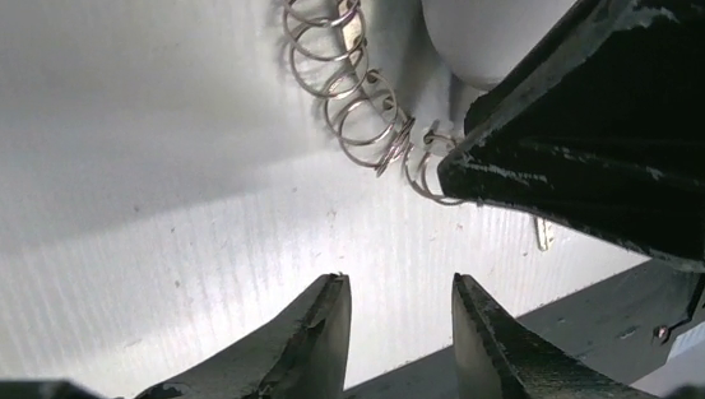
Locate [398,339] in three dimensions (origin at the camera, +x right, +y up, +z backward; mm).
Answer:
(21, -63, -249)

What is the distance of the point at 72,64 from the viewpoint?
144 mm

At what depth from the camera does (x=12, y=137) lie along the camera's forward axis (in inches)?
5.72

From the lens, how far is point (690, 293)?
37.3 centimetres

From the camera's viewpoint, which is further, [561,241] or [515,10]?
[561,241]

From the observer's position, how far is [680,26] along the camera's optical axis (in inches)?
4.27

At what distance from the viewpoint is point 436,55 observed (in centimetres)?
18.7

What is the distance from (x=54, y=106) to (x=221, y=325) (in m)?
0.09

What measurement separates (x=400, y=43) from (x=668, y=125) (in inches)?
3.42

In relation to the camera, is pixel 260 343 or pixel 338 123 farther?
pixel 338 123

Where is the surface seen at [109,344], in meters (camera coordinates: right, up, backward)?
(-0.077, -0.046, -0.183)

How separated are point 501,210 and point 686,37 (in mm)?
137

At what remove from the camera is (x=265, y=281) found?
0.20 m

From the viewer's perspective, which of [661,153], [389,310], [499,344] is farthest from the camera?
[389,310]

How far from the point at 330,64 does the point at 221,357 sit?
0.351 ft

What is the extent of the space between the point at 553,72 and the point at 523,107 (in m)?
0.01

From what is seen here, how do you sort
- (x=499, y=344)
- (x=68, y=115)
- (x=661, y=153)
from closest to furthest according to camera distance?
(x=499, y=344) → (x=661, y=153) → (x=68, y=115)

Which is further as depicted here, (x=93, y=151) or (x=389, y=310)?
(x=389, y=310)

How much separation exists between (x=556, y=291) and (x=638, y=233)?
0.17m

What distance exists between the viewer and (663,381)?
43.5 cm

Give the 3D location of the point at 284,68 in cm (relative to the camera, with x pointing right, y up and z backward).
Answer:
(-2.0, 3.9, -16.8)

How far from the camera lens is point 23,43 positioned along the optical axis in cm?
13.8

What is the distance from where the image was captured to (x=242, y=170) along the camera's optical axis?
177 mm
